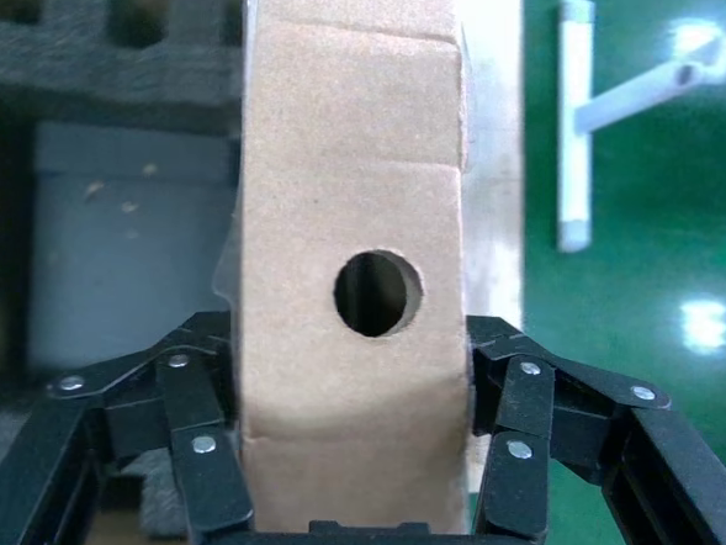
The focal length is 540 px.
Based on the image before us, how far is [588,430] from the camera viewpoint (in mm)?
113

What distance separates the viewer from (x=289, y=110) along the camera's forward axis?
0.379ft

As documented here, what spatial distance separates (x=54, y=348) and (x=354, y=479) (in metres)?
0.40

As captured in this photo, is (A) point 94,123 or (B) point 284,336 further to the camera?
(A) point 94,123

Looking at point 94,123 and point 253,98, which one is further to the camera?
point 94,123

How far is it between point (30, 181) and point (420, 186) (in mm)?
412

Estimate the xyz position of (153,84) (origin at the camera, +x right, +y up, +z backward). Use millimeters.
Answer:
(-150, 135, -372)

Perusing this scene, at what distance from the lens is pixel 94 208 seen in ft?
1.39

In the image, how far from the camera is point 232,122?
0.41 meters

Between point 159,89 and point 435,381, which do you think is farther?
point 159,89

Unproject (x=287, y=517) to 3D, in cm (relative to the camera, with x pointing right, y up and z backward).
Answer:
(-1.6, -5.1, -11.1)

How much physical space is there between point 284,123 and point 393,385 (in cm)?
6.1

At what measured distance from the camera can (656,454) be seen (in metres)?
0.10

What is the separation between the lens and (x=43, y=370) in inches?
16.52

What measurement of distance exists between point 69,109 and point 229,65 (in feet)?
0.42

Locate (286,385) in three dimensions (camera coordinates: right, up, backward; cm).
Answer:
(-1.6, -2.4, -11.2)

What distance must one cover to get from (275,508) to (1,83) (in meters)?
0.38

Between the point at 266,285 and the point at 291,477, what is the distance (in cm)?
4.1

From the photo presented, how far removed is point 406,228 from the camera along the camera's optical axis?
4.73 inches

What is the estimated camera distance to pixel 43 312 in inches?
16.46

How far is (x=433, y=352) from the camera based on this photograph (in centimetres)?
12.0
